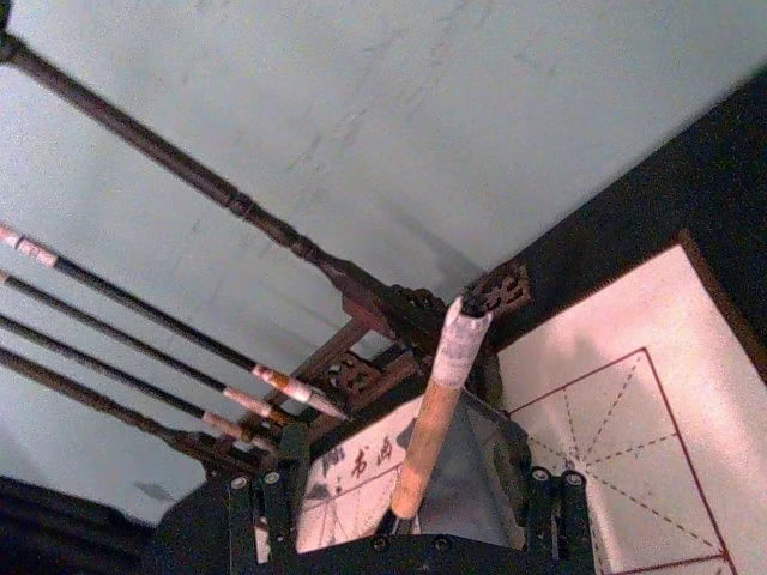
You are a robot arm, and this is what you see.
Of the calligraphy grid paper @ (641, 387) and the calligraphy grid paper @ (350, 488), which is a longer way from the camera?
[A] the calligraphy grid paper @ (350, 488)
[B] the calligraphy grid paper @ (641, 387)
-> A
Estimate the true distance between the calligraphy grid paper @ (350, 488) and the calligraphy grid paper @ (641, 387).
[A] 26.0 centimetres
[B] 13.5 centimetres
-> A
